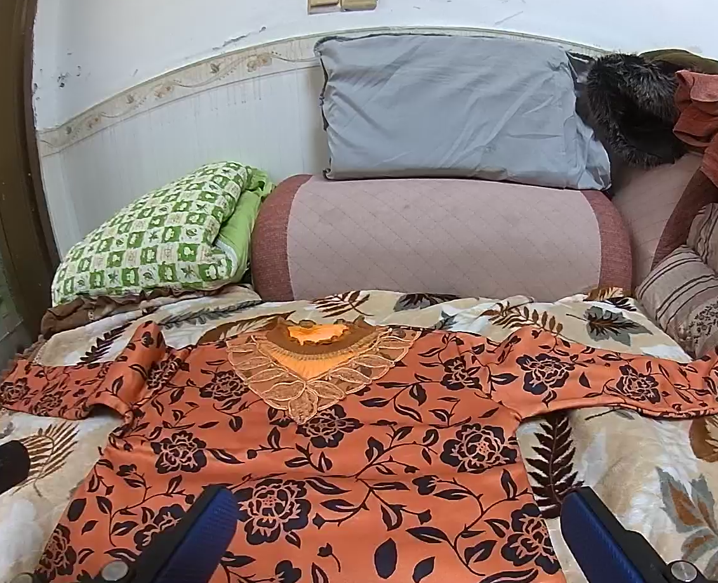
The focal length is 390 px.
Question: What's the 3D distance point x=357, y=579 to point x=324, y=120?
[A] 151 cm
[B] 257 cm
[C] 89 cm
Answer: C

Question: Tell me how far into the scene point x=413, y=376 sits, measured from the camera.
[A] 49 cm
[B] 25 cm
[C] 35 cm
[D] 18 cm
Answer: A

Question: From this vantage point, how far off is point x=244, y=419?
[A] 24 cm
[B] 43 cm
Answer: B

